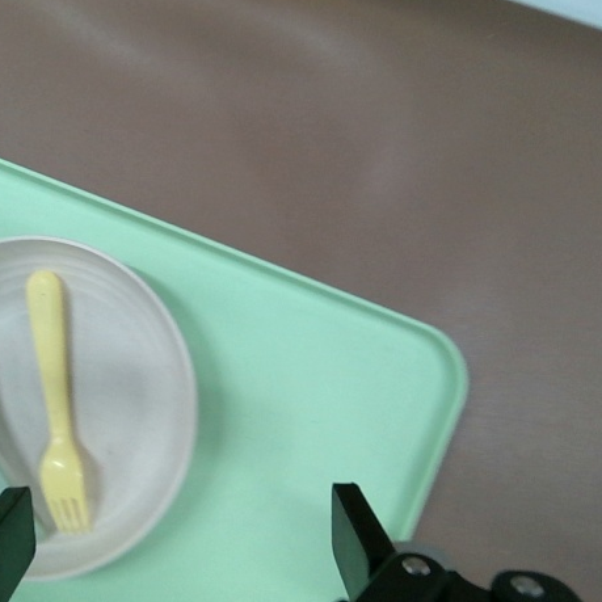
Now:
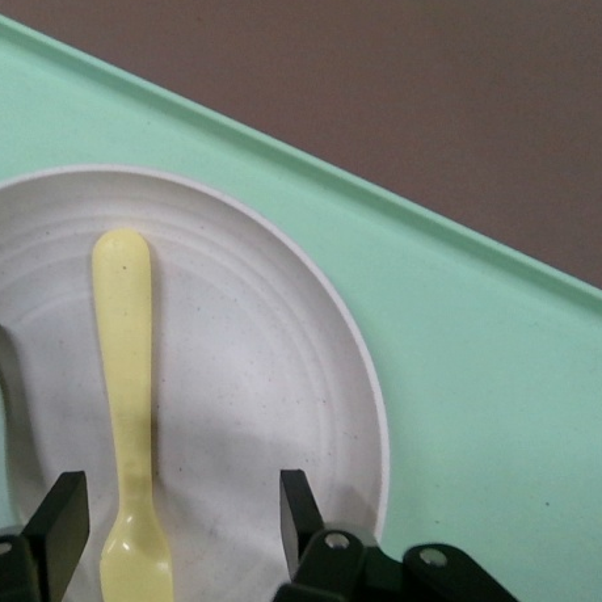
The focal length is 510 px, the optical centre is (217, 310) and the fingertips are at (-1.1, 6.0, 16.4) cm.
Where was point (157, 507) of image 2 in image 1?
[73, 438]
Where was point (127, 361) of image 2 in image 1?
[50, 351]
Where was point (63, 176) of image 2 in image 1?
[2, 243]
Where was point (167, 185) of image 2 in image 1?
[64, 245]
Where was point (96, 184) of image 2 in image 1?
[23, 246]
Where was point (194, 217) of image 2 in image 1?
[84, 261]
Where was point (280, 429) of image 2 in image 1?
[144, 386]
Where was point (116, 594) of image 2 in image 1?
[49, 488]
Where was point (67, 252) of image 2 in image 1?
[12, 286]
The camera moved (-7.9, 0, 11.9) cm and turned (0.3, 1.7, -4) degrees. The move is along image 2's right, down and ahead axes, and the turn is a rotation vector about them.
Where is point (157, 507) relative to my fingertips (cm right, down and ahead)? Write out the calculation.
Match in image 1: (73, 438)
Lens distortion: small
Without the rotation = (73, 438) rotated by (-0.3, -1.7, 4) degrees = (48, 431)
Disparity in x = 48 − 157 = -109 px
Pixels from centre = 48 − 217 = -169 px
Depth = (focal length × move right − pixels from centre × move ahead) / disparity = (510 × (-7.9) − (-169) × 11.9) / (-109) = (-4029 − (-2011.1)) / (-109) = -2017.9 / (-109) = 18.5 cm
Right of the camera = (x − centre x) × depth / focal length = (157 − 217) × 18.5 / 510 = -2.2 cm
Down from the camera = (y − centre y) × depth / focal length = (507 − 310) × 18.5 / 510 = 7.1 cm
Offset = (right, down, depth) − fingertips = (-2.2, 7.1, 18.5) − (-1.1, 6.0, 16.4) = (-1.1, 1.1, 2.1) cm
If I closed now, would that point be between the fingertips? no
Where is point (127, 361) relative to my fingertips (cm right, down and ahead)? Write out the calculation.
Match in image 1: (50, 351)
Lens distortion: small
Without the rotation = (50, 351) rotated by (-0.3, -1.7, 4) degrees = (30, 342)
Disparity in x = 30 − 127 = -97 px
Pixels from centre = 30 − 217 = -187 px
Depth = (focal length × move right − pixels from centre × move ahead) / disparity = (510 × (-7.9) − (-187) × 11.9) / (-97) = (-4029 − (-2225.3)) / (-97) = -1803.7 / (-97) = 18.6 cm
Right of the camera = (x − centre x) × depth / focal length = (127 − 217) × 18.6 / 510 = -3.3 cm
Down from the camera = (y − centre y) × depth / focal length = (361 − 310) × 18.6 / 510 = 1.9 cm
Offset = (right, down, depth) − fingertips = (-3.3, 1.9, 18.6) − (-1.1, 6.0, 16.4) = (-2.2, -4.1, 2.2) cm
If I closed now, would that point be between the fingertips? no
